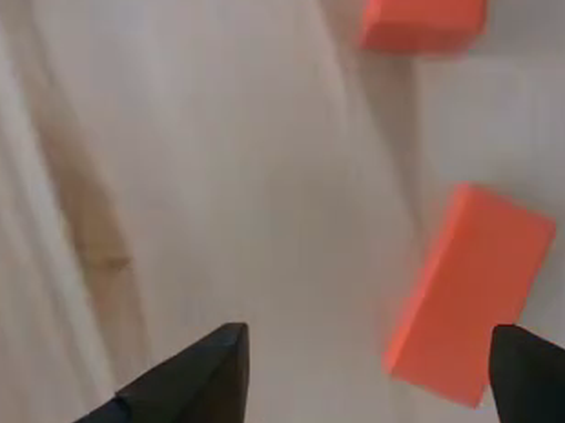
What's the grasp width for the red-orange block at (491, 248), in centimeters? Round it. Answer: Width-wise, the red-orange block at (491, 248) comes in at 3 cm.
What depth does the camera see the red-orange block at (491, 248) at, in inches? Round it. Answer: The estimated depth of the red-orange block at (491, 248) from the camera is 7 in.
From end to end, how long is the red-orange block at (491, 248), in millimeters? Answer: The real-world length of the red-orange block at (491, 248) comes to approximately 58 mm.
